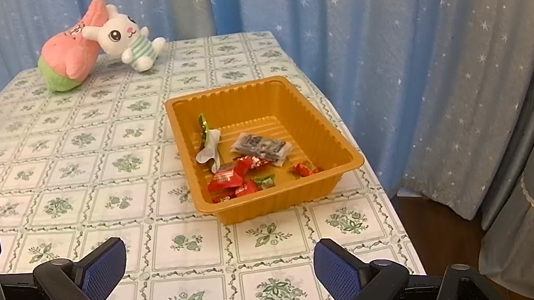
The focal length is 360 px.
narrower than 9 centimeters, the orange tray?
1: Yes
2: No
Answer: 2
